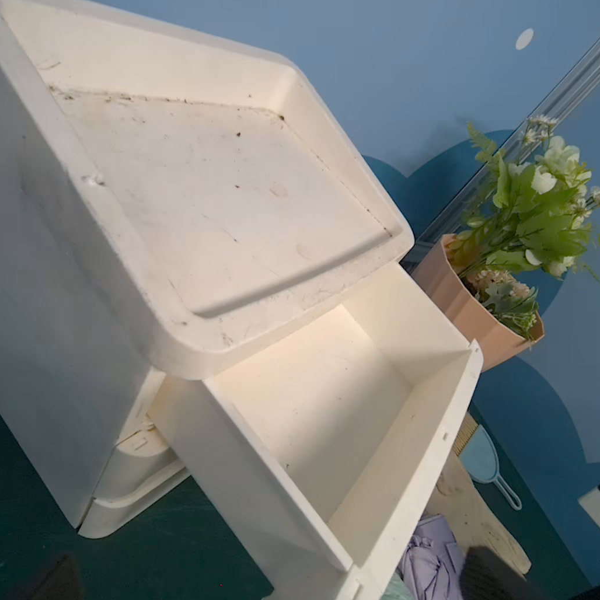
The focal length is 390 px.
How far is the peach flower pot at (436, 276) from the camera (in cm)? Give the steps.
True size ~ 17.4 cm
Edge pixels: (429, 252), (507, 358)
Size in pixels = sqrt((507 - 429)**2 + (358 - 252)**2) = 132 px
Distance = focal length * true size / size in pixels = 390 * 17.4 / 132 = 51.4 cm
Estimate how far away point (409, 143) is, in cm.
62.4
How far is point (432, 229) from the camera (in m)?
0.805
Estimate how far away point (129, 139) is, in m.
0.227
